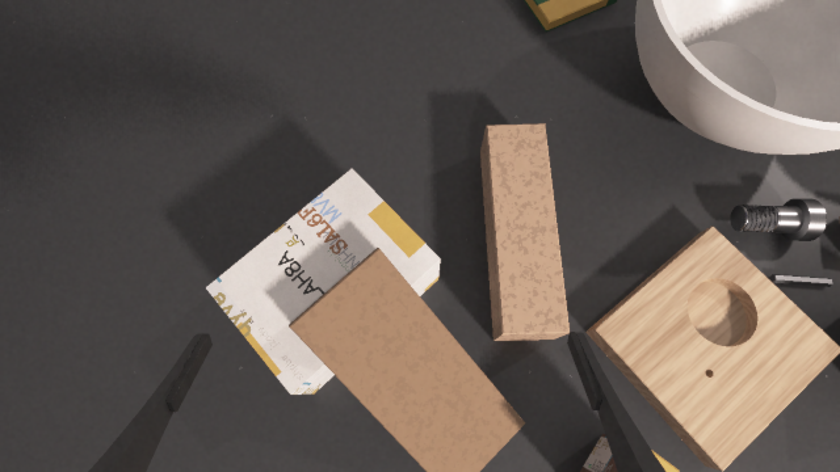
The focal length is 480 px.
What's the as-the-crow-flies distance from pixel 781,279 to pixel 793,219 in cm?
3.5
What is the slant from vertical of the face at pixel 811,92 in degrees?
44
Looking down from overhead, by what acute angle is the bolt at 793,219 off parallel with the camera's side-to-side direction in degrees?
2
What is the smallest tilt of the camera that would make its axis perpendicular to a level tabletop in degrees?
18
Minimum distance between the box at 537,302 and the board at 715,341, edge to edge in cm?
1.9
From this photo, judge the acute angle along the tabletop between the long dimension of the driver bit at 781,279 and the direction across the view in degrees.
5
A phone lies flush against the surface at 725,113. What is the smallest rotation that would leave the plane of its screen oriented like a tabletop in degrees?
83
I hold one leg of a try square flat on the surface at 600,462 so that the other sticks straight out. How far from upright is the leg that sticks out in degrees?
90
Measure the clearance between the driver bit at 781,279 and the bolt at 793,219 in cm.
2.0
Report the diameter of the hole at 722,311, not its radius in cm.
3.7
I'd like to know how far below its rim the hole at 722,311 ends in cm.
1.0
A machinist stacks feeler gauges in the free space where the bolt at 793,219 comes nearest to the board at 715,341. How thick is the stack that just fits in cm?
1.2
